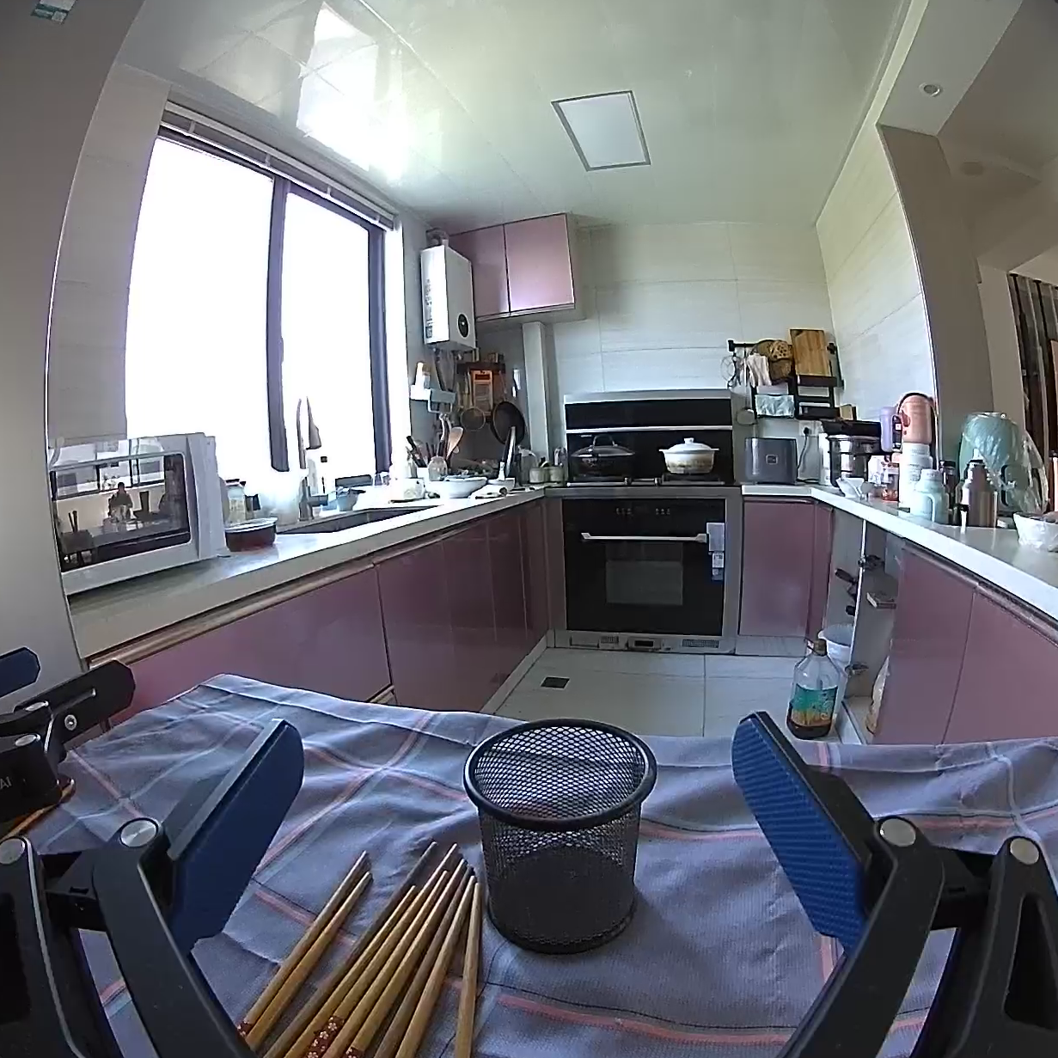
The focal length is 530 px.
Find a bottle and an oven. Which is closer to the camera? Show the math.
Bottle: at (815, 692), depth ≈ 153.5 cm
Oven: at (645, 567), depth ≈ 240.9 cm
Compare the depths: 153.5 < 240.9
Closer to the camera: bottle
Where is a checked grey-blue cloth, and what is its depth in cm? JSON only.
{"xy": [727, 997], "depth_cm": 17.2}
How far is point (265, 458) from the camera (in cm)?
169.0
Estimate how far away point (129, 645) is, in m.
0.588
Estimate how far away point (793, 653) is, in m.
2.217
